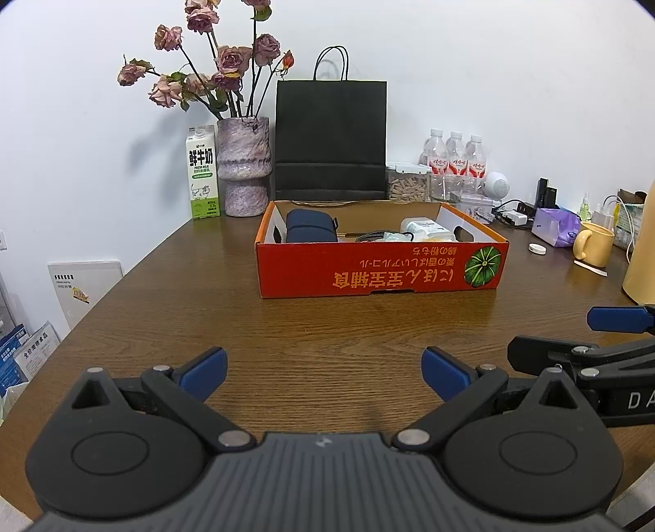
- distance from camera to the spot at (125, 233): 83.0 cm
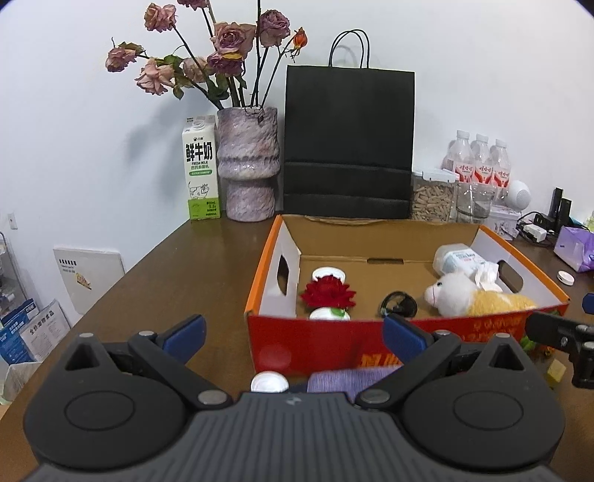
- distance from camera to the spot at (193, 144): 53.5 cm
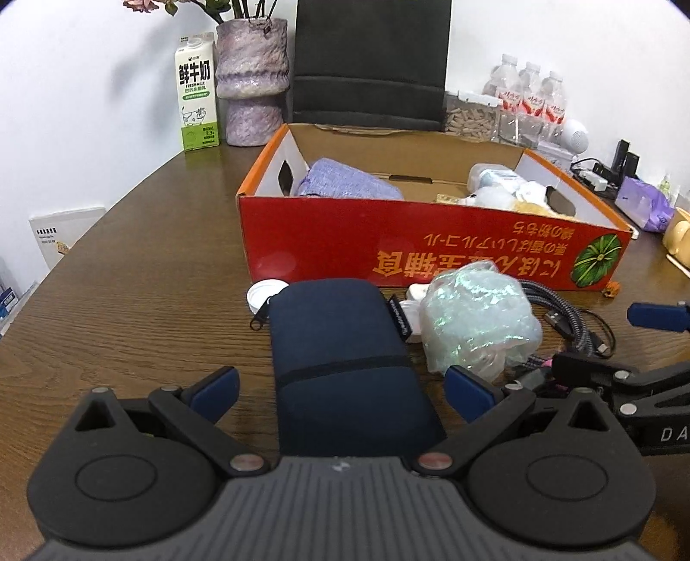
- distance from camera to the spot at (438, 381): 17.1 cm
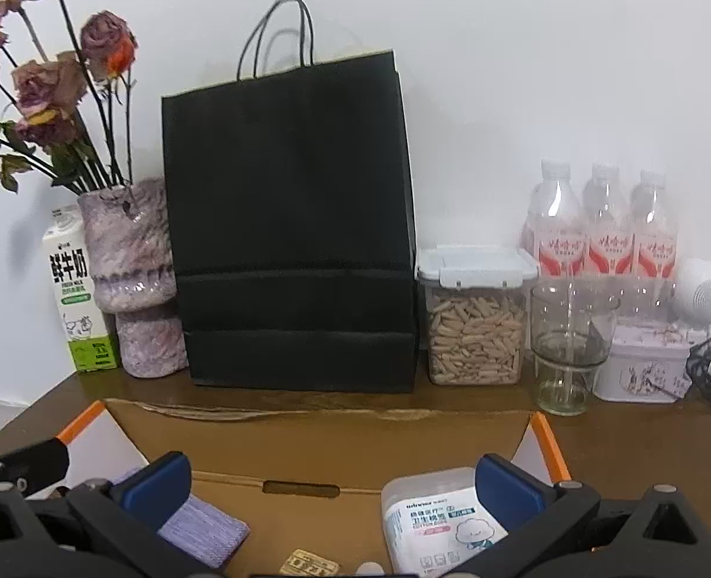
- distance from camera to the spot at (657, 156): 41.7 cm
